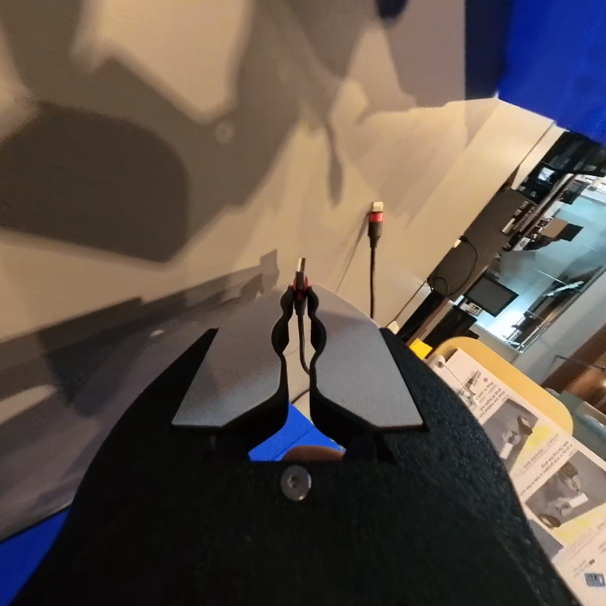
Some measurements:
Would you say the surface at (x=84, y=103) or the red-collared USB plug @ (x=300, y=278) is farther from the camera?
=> The farther one is the red-collared USB plug @ (x=300, y=278).
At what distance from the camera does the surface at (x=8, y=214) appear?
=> I'd say 6.4 cm.
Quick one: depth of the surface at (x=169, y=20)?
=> Somewhere near 6.3 cm.
